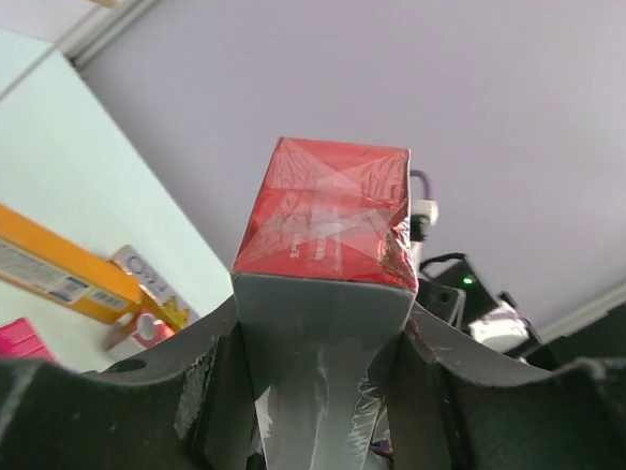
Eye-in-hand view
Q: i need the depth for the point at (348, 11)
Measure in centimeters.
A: Roughly 80.7 cm.
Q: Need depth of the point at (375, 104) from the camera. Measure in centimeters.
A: Roughly 84.7 cm.
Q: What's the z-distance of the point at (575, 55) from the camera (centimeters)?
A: Roughly 80.0 cm.
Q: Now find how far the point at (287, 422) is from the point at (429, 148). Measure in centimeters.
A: Roughly 81.3 cm.
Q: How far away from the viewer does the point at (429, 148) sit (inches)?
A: Roughly 34.0 in.
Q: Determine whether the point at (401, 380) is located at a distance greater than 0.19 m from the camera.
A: No.
